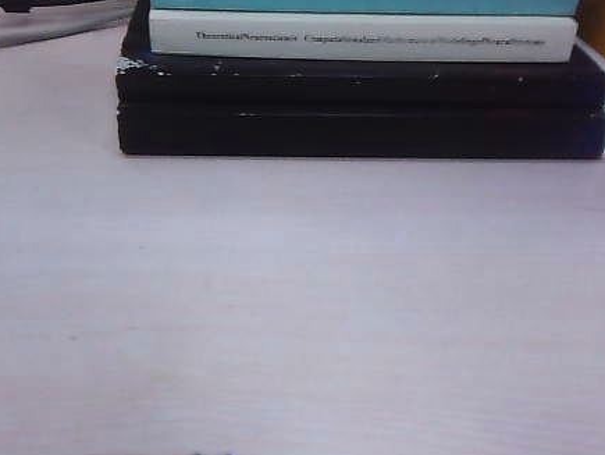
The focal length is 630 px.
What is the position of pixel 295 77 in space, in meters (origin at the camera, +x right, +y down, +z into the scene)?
(-0.004, -0.086, 0.362)

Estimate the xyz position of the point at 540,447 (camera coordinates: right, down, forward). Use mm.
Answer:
(85, 79, 234)

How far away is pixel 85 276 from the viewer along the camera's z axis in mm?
286

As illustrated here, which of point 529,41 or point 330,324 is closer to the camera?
point 330,324

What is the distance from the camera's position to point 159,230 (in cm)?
31.5

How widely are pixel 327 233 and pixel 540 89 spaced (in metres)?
0.162

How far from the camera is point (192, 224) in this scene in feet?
1.050

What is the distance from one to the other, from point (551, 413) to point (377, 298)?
0.082m

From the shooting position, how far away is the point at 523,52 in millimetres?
384

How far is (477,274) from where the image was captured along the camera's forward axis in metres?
0.305

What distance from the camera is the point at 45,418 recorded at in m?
0.228

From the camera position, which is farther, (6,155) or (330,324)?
(6,155)

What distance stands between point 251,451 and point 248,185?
6.42 inches

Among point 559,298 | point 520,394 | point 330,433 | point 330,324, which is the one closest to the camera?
point 330,433

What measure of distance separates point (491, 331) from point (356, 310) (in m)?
0.058

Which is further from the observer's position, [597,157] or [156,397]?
[597,157]

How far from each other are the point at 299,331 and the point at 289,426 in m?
0.046

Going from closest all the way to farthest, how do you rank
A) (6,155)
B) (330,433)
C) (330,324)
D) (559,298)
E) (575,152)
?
1. (330,433)
2. (330,324)
3. (559,298)
4. (6,155)
5. (575,152)

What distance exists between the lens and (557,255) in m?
0.320

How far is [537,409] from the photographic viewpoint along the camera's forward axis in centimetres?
24.7

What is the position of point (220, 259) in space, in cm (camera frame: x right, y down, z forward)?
(-3.9, 1.5, 30.1)

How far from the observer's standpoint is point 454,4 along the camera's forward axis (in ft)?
1.234

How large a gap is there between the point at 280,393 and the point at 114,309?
83 mm
